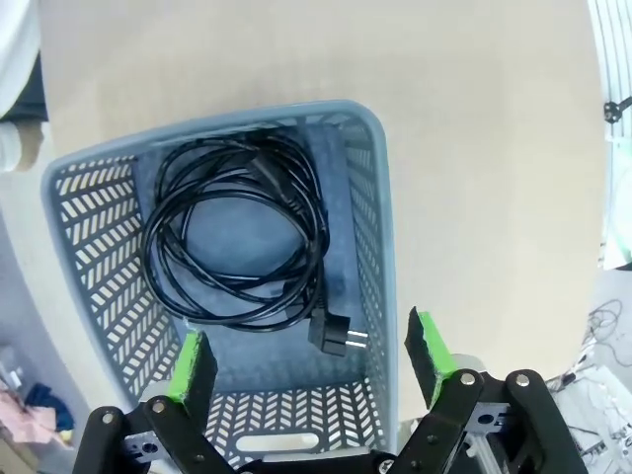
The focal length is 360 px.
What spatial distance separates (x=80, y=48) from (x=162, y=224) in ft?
0.680

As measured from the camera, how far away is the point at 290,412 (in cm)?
35.7

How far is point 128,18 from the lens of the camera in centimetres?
25.8

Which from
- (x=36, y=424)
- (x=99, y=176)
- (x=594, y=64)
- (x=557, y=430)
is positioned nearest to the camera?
(x=557, y=430)

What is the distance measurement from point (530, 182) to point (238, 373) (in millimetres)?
381

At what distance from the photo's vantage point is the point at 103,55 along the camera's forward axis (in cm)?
27.0

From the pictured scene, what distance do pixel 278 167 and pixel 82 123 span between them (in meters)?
0.214

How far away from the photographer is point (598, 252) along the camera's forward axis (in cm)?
34.9

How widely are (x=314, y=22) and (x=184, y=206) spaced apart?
196mm

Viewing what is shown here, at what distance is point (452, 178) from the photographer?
1.046ft

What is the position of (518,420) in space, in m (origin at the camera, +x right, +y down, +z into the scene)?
(0.059, 0.052, 0.085)

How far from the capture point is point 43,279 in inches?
51.49

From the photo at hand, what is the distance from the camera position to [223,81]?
28.6cm

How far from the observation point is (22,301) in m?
1.368

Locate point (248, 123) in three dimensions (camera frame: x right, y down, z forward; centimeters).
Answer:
(-4.0, -6.8, 19.7)

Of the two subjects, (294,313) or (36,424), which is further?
(36,424)

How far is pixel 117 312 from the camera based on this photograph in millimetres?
260

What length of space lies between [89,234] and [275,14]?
0.238 m

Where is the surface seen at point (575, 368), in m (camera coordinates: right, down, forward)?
(1.349, 0.663, 1.455)

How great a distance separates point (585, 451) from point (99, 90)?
2.071 metres

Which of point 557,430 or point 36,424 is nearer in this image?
point 557,430

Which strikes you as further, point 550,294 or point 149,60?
point 550,294

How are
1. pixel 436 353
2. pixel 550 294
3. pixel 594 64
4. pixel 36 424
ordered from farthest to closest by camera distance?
pixel 36 424, pixel 550 294, pixel 594 64, pixel 436 353
